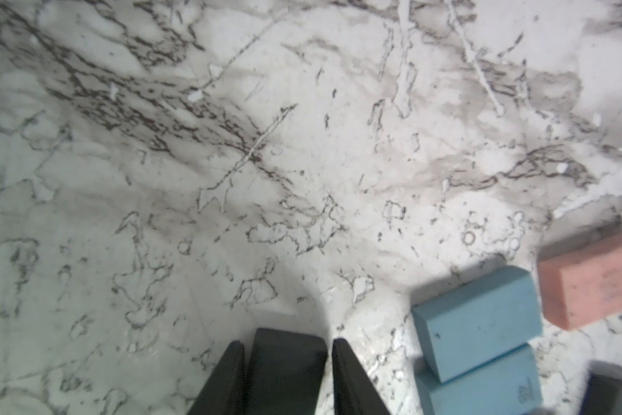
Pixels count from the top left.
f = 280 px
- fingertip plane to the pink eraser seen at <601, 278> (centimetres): 1.5
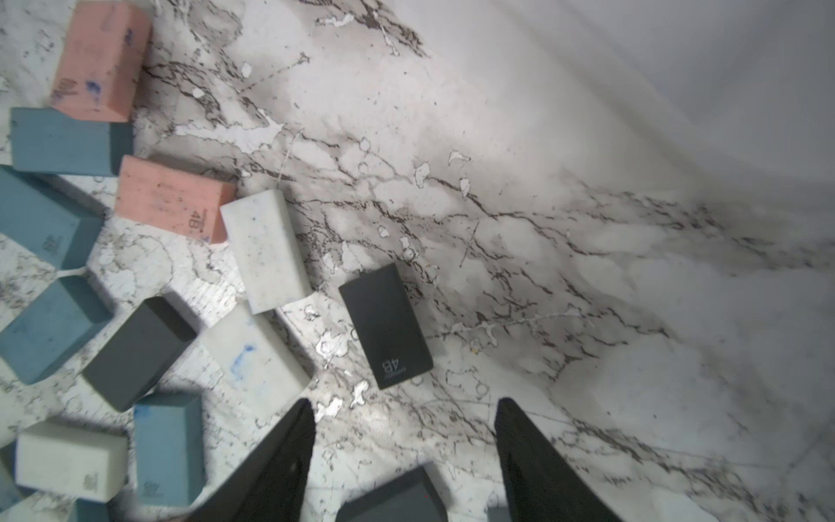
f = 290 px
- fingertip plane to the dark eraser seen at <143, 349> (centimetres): 3.2
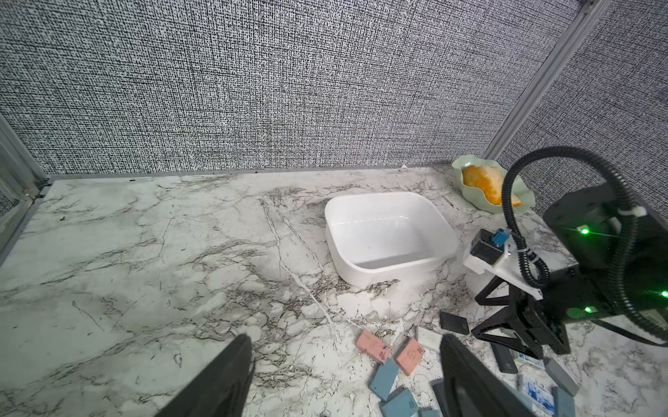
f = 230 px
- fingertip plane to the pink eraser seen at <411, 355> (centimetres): 14.8
